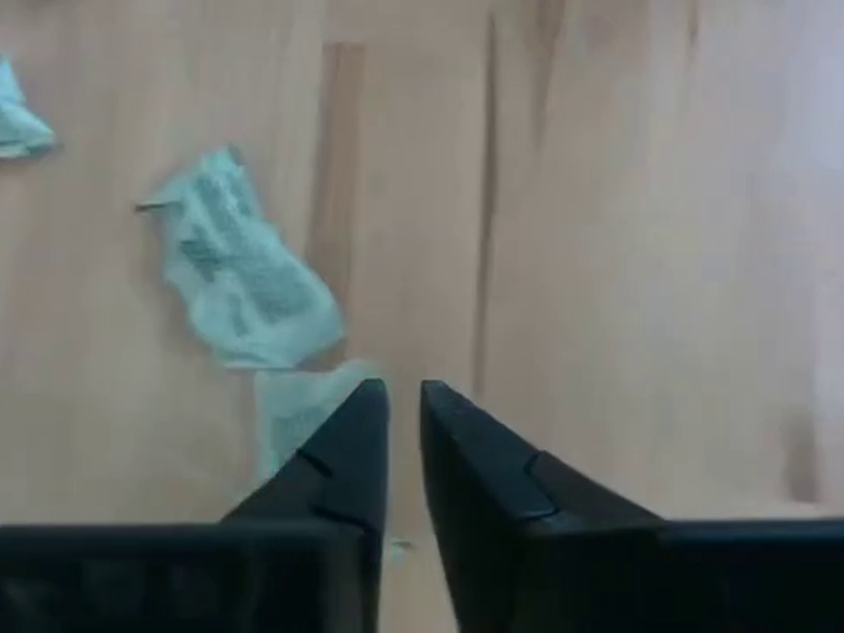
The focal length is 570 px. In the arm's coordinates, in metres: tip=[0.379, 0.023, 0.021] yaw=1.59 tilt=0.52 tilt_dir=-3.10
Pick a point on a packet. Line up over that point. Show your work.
Packet: pixel (299, 403)
Spot straight below the gripper: (405, 411)
Error right in the picture ≈ -0.025 m
Error up in the picture ≈ 0.002 m
Picture right, in the arm's axes = (cos(yaw), sin(yaw)) = (cos(1.59), sin(1.59)) = (-0.019, 1.000)
Picture up, in the arm's axes = (-sin(yaw), cos(yaw)) = (-1.000, -0.019)
Move = error right × picture right + error up × picture up = -0.025 × (-0.019, 1.000) + 0.002 × (-1.000, -0.019) = (-0.002, -0.025) m
Goal = tip + move = (0.379, 0.023) + (-0.002, -0.025) = (0.377, -0.002) m
Length of the move = √((-0.002)² + (-0.025)²) = 0.025 m
Lined up already (within 0.02 m)? 0.025 ≥ 0.02, so no
